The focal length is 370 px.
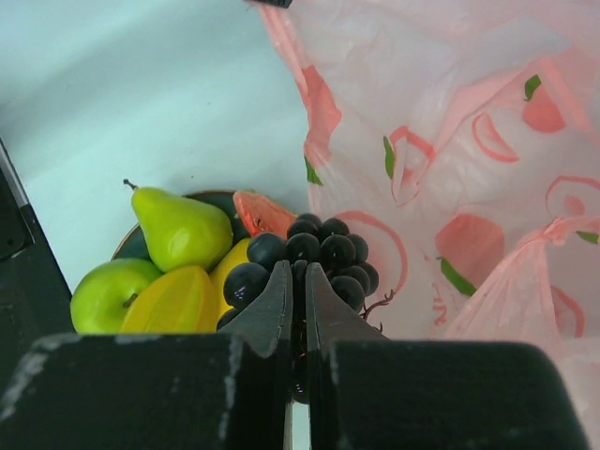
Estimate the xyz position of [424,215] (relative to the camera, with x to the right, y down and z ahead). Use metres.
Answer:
(0.115, -0.018, 0.332)

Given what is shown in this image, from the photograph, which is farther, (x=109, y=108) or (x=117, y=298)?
(x=109, y=108)

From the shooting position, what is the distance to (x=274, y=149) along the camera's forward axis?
0.369 metres

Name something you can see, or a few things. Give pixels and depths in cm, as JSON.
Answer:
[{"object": "green apple", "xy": [105, 295], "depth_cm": 27.8}, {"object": "dark round plate", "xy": [131, 246], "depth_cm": 33.2}, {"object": "glossy green pear", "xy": [178, 230], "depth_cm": 28.1}]

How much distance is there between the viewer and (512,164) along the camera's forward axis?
1.080 ft

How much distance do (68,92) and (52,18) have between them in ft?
0.329

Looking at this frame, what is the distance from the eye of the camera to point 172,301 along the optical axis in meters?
0.258

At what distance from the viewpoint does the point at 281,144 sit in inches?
14.54

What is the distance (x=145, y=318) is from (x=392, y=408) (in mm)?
254

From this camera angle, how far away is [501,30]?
0.356 m

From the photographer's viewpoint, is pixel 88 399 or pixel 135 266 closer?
pixel 88 399

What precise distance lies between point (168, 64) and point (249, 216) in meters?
0.233

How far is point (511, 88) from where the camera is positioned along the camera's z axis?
341 millimetres

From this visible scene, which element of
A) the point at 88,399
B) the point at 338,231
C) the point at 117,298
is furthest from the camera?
the point at 117,298

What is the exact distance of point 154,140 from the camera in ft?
1.253

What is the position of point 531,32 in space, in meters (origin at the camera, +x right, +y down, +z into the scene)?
(0.234, -0.204, 0.355)

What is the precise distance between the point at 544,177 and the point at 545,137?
40 millimetres

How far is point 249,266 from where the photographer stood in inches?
5.54
